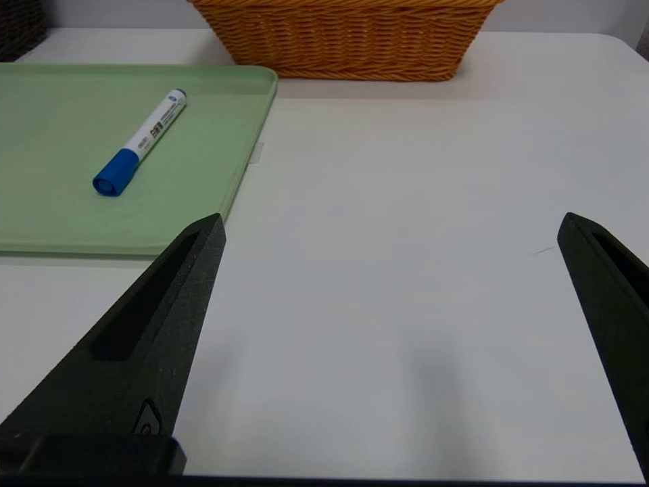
For this image, determine the depth of pixel (199, 88).
A: 43.5 centimeters B: 30.2 centimeters
A
How far away does pixel (530, 197) sit from the point where this was shot?
A: 14.6 centimeters B: 29.4 centimeters
B
Give me the range from the camera to pixel (223, 54).
A: 51.6 centimeters B: 25.7 centimeters C: 207.6 centimeters D: 103.5 centimeters
A
Say the depth of pixel (113, 293).
A: 24.8 centimeters B: 15.5 centimeters
A
